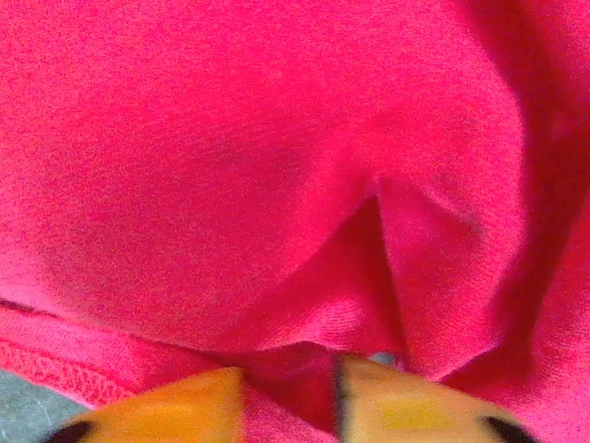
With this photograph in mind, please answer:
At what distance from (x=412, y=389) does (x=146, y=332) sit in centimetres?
6.6

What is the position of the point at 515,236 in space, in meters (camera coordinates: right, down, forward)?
(0.058, 0.004, 0.105)

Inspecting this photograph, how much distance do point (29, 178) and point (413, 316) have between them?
10.1 cm

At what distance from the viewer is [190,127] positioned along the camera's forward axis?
9.0cm

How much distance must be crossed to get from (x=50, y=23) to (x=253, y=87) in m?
0.05

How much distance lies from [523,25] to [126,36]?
9.1 centimetres

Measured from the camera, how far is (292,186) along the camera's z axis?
0.311 feet

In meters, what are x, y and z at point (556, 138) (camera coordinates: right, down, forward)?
(0.066, -0.021, 0.101)

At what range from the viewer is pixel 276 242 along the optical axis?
0.10 m

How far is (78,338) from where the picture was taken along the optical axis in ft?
0.33

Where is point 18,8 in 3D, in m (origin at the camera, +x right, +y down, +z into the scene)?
(-0.060, -0.046, 0.083)

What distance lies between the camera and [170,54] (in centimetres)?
9.0

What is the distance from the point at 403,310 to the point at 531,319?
0.04 meters

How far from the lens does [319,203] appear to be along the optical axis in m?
0.10

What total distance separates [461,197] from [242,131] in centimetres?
5.7

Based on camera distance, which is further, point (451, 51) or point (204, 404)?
point (451, 51)

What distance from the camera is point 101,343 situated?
102 mm

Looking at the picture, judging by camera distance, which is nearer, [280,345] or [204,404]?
[204,404]

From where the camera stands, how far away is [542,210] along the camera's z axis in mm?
105

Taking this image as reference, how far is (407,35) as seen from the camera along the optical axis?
3.65 inches

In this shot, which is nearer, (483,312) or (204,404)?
(204,404)
